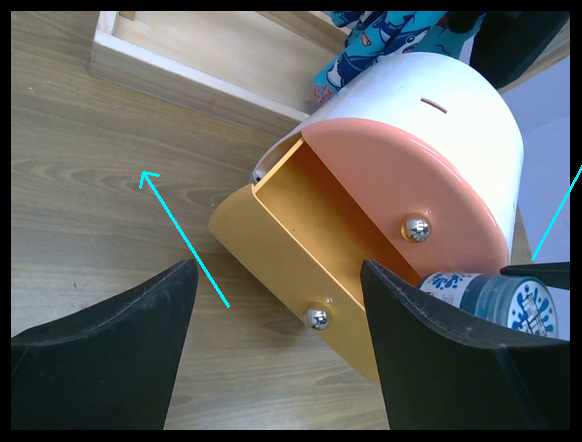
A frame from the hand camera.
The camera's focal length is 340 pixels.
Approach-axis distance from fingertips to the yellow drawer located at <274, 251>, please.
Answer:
6.6 cm.
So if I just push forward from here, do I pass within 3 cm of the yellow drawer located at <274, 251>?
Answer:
No.
